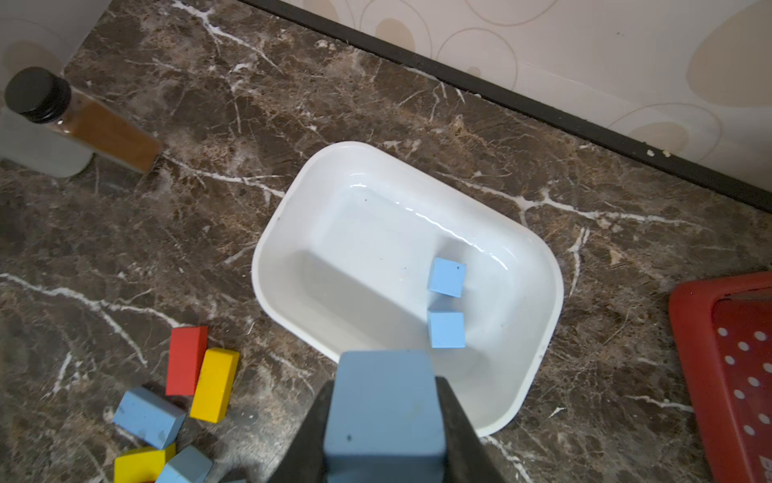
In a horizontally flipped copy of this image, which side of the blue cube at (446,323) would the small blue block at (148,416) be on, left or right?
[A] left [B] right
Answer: B
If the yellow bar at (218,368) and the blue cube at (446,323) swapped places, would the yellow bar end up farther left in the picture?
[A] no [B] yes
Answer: A
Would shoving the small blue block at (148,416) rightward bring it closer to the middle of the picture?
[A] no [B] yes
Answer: B
